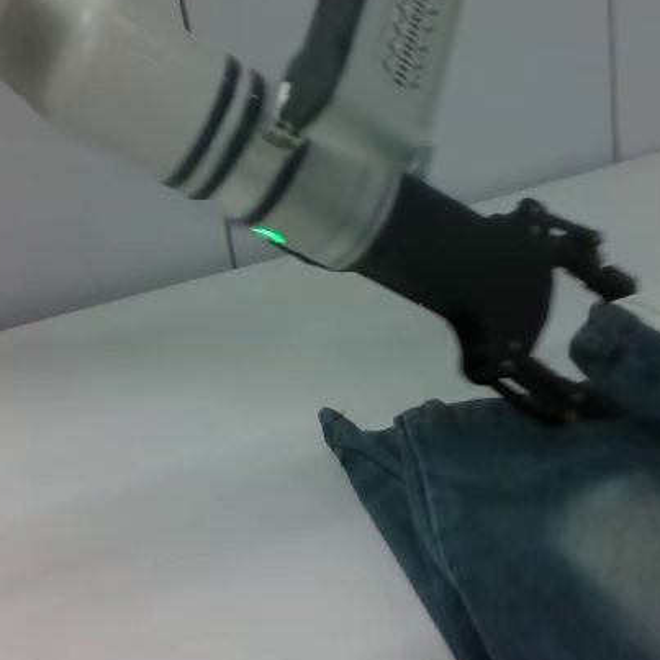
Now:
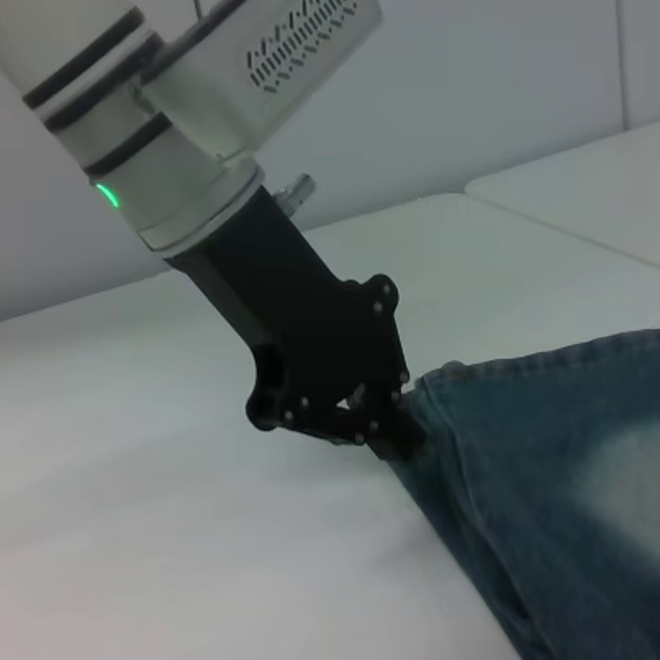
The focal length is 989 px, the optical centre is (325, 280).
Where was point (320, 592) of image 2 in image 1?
[286, 641]
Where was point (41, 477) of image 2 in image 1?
[6, 505]
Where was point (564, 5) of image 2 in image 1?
[557, 35]
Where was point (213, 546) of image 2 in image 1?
[179, 587]
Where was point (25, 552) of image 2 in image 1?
out of view
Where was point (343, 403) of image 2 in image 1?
moved
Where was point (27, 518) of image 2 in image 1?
out of view
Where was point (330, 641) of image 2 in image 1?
out of view
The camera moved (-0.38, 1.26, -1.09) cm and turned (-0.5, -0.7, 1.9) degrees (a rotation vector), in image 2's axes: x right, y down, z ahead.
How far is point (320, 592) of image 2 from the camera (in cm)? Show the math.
In image 1: (286, 641)
Lens distortion: small
Corrected for the turn = (286, 641) rotated by (0.5, 0.7, -1.9) degrees = (310, 632)
Parallax in y = 632 − 592 = 40 px
Pixels from centre = 632 − 280 = 352 px
Depth = (focal length × move down − pixels from centre × move ahead) / parallax = (989 × 1.26 − 352 × (-1.09)) / 40 = (1246.14 − (-383.68)) / 40 = 1629.82 / 40 = 40.7 cm
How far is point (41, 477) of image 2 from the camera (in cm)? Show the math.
In image 1: (6, 505)
Lens distortion: small
Corrected for the turn = (6, 505) rotated by (0.5, 0.7, -1.9) degrees = (27, 505)
Parallax in y = 505 − 477 = 28 px
Pixels from centre = 505 − 280 = 225 px
Depth = (focal length × move down − pixels from centre × move ahead) / parallax = (989 × 1.26 − 225 × (-1.09)) / 28 = (1246.14 − (-245.25)) / 28 = 1491.39 / 28 = 53.3 cm
